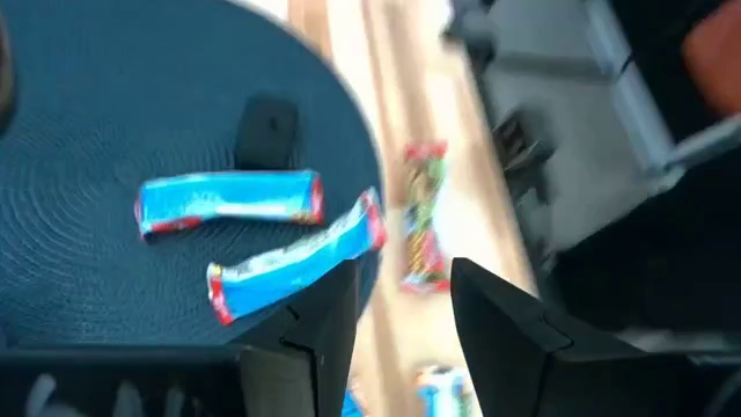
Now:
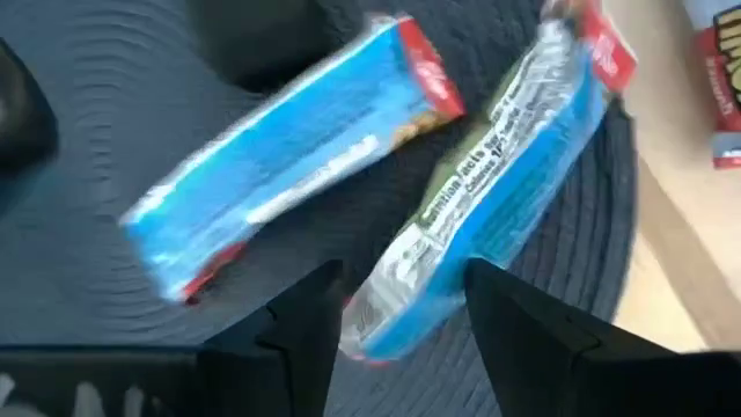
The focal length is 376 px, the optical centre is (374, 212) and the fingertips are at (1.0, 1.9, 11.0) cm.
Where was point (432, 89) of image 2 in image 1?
[314, 207]
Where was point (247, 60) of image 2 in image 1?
[251, 158]
